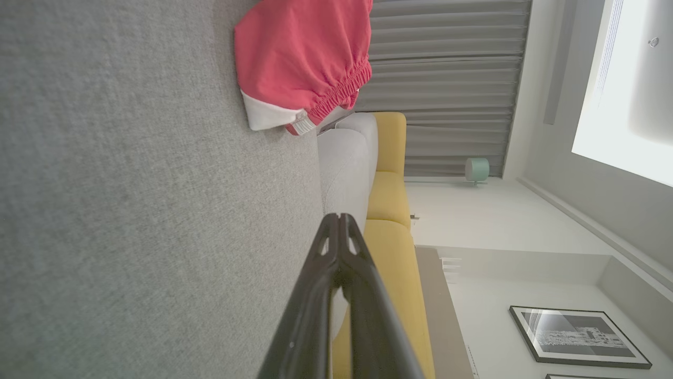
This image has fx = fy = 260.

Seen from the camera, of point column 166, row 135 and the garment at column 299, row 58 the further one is the garment at column 299, row 58.
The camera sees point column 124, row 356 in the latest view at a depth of 11.0 centimetres.
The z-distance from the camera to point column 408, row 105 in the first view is 352.1 centimetres.
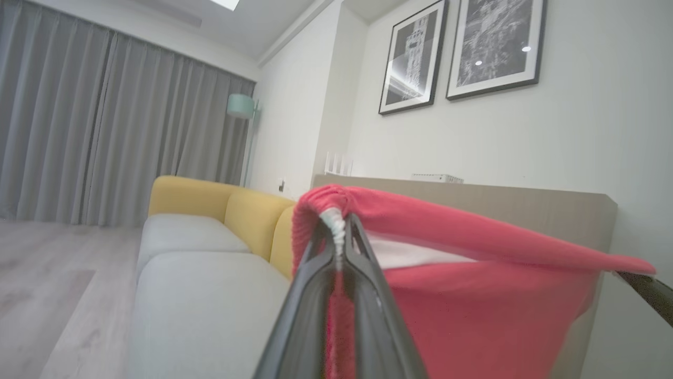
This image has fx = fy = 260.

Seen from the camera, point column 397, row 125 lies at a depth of 163.8 centimetres.
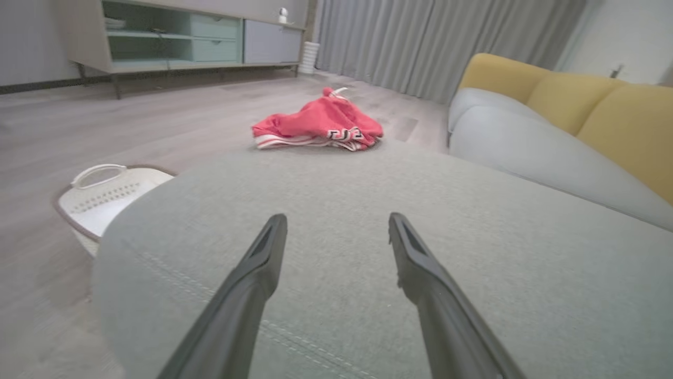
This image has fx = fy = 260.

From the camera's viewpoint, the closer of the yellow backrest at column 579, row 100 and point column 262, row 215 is point column 262, row 215.
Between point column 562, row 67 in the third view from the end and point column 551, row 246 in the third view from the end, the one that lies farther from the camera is point column 562, row 67 in the third view from the end.
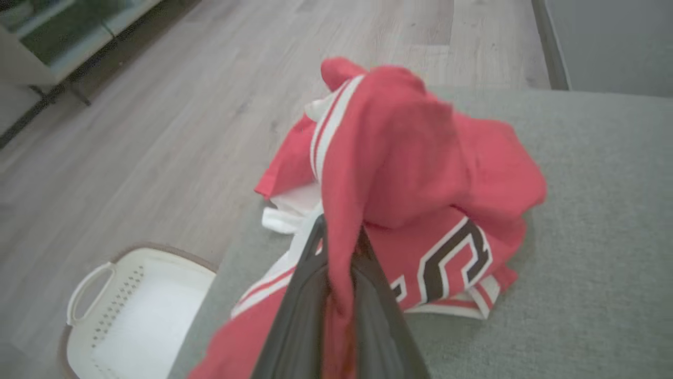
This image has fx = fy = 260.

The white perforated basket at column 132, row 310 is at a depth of 50.7 centimetres.
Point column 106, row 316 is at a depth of 47.2 centimetres.
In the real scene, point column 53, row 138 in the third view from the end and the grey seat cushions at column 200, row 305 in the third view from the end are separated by 305.8 centimetres, point to point.
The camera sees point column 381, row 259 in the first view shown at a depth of 135.8 centimetres.
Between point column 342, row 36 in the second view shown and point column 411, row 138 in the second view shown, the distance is 103.2 centimetres.
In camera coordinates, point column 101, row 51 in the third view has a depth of 123.6 centimetres.
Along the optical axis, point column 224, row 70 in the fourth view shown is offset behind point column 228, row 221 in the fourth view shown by 43.1 centimetres.
